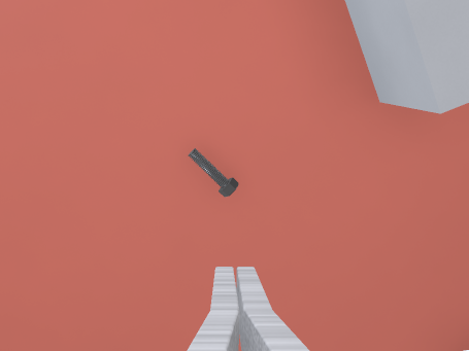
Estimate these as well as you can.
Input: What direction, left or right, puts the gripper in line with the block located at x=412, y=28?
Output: right
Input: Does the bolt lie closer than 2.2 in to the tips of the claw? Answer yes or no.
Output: no
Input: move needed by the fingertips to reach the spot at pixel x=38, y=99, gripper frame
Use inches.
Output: left by 3.8, up by 2.2, forward by 3.8
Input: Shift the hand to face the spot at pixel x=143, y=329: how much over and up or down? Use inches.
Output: left by 1.8, down by 3.0
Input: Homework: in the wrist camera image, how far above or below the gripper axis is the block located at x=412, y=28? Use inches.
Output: up by 3.4
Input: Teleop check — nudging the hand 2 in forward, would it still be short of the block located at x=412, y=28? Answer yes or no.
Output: no
